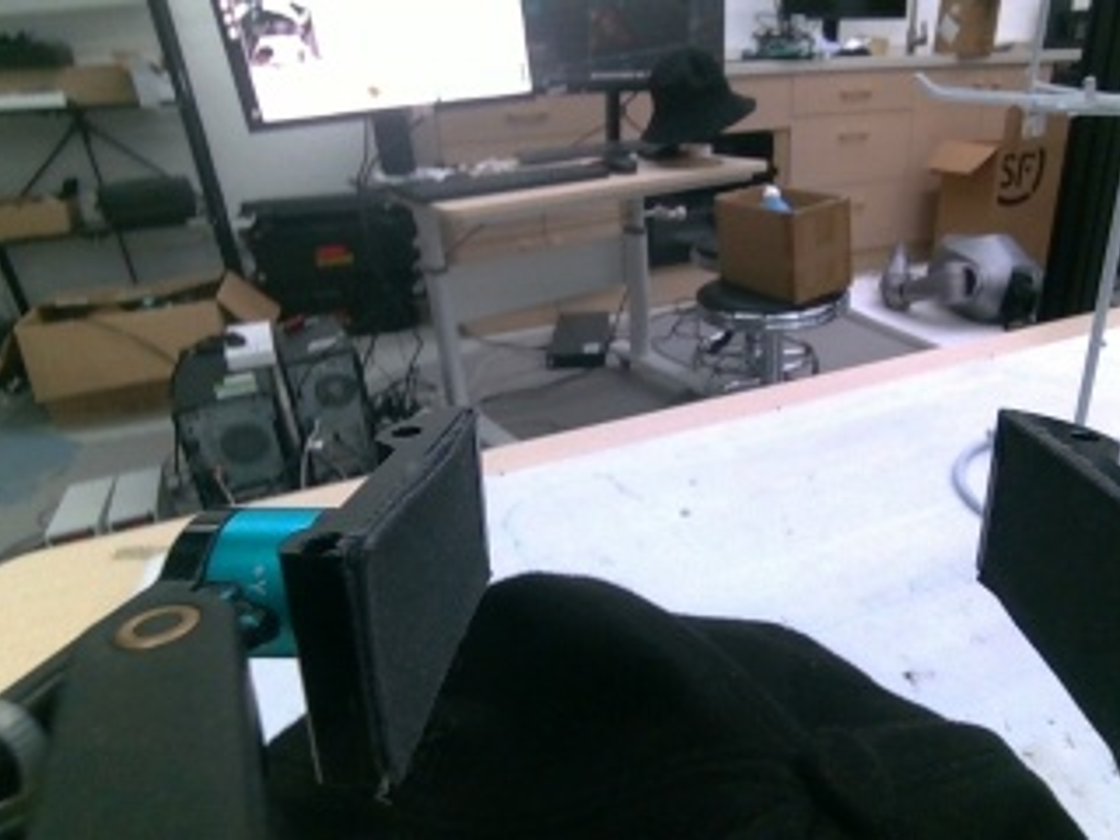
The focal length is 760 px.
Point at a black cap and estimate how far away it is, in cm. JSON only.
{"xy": [701, 106], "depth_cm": 166.3}
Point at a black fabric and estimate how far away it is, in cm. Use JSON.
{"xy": [638, 722], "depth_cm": 17.0}
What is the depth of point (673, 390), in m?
2.133
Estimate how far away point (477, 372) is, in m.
2.338
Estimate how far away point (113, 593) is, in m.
0.379
